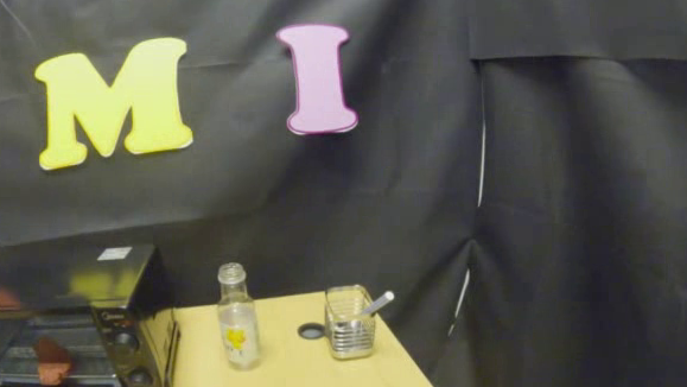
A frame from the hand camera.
Operator: What is the distance between the camera and the oven at pixel (61, 325) (centimeters)? Answer in JSON.
Robot: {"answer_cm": 36.9}
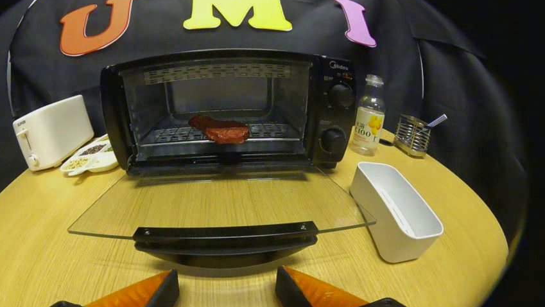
Operator: What is the distance between the camera and the small divided dish at pixel (91, 157) (centimeters)? Answer in JSON.
Robot: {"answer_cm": 28.0}
